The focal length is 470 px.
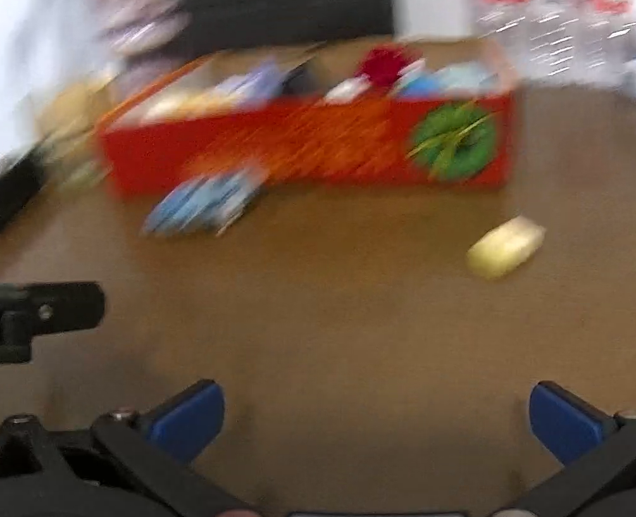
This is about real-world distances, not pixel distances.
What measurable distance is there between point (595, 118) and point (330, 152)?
0.30 meters

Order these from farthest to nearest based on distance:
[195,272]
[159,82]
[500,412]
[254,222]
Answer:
[159,82], [254,222], [195,272], [500,412]

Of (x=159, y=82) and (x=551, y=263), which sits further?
(x=159, y=82)

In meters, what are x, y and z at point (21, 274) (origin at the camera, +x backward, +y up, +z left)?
(-0.316, -0.010, 0.233)

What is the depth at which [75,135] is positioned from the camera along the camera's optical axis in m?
0.39

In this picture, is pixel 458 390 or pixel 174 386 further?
pixel 174 386

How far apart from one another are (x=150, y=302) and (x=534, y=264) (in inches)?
8.55

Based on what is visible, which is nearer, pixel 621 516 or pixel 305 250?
pixel 621 516

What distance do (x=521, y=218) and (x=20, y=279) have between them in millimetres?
361

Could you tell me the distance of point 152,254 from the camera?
0.996ft

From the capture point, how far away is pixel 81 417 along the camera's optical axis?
0.643 feet

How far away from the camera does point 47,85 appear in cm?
72.7

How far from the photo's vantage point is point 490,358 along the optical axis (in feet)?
0.63

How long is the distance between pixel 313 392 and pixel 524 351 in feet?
0.31

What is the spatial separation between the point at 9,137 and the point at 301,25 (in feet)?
2.35

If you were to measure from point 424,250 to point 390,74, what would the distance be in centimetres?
20.2

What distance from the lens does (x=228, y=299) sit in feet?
0.83

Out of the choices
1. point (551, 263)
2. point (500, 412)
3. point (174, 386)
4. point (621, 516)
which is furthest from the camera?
point (551, 263)

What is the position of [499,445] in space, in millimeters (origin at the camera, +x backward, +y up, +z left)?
(-156, -70, -66)

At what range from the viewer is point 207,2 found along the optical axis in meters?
0.48

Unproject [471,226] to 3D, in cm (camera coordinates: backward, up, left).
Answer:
(-27.5, 2.0, -9.2)

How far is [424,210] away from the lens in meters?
0.30

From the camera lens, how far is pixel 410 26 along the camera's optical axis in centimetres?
55.3
